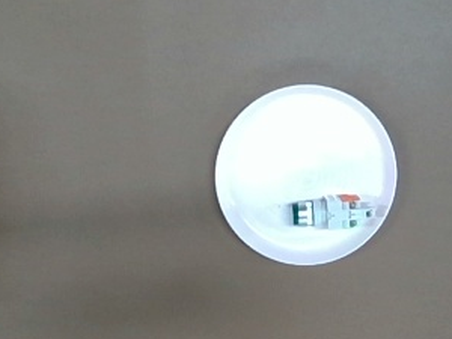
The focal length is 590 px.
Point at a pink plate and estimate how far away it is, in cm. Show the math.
Position in the image: (267, 152)
Endpoints: (241, 239), (370, 111)
Apparent size = √((370 − 241)² + (239 − 111)²) = 182 px
Physical size ≈ 18.7 cm
Distance from the camera = focal length × physical size / apparent size = 590 × 18.7 / 182 = 60.6 cm
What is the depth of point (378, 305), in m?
0.632
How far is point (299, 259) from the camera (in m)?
0.613
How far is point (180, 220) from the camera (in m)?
0.623
